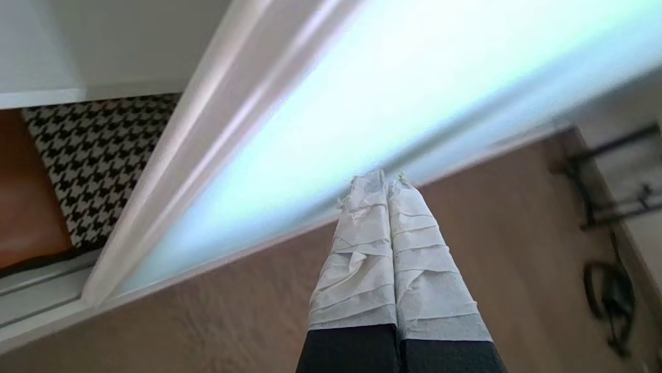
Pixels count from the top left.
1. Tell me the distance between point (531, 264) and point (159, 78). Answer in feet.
5.1ft
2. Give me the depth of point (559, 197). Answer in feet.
6.0ft
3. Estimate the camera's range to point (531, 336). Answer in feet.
4.5ft
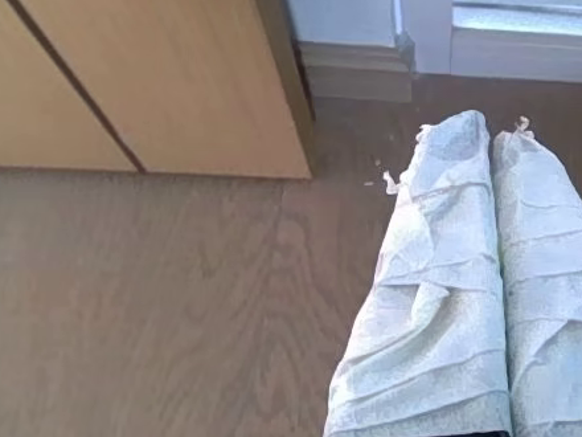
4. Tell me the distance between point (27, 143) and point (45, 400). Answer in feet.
0.7ft
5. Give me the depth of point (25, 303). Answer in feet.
2.6ft
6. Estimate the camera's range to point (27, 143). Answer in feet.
2.5ft
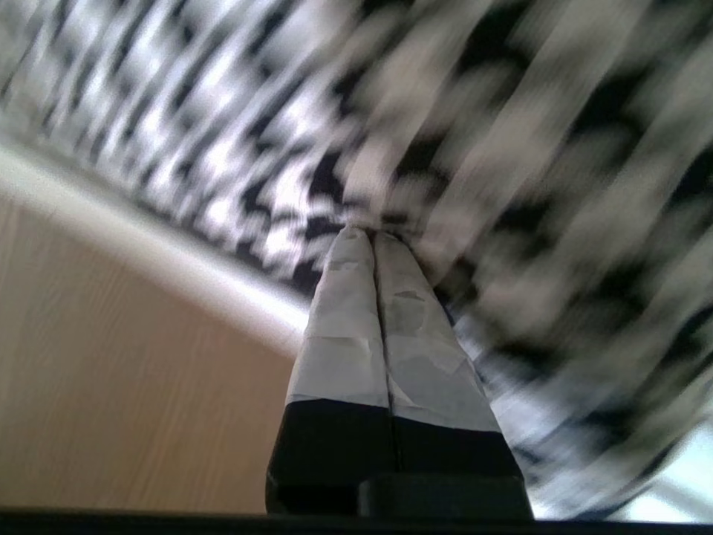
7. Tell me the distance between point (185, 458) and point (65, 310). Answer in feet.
0.5ft
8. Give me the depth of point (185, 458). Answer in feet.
1.2ft
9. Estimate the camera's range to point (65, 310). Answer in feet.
1.1ft
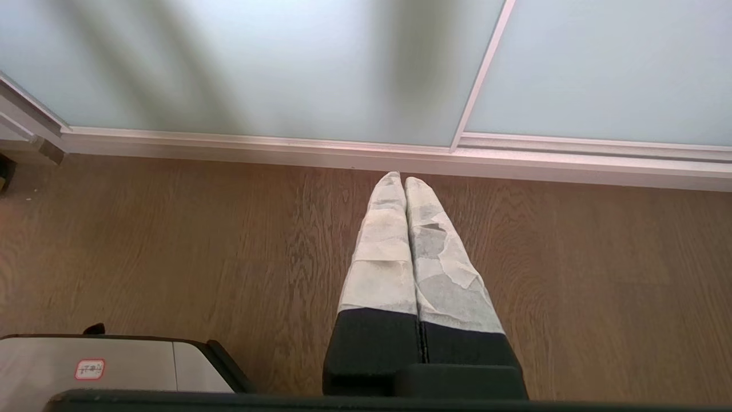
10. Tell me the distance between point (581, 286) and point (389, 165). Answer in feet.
1.6ft
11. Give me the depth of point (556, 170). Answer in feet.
2.6ft
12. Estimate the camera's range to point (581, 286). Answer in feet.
2.5ft
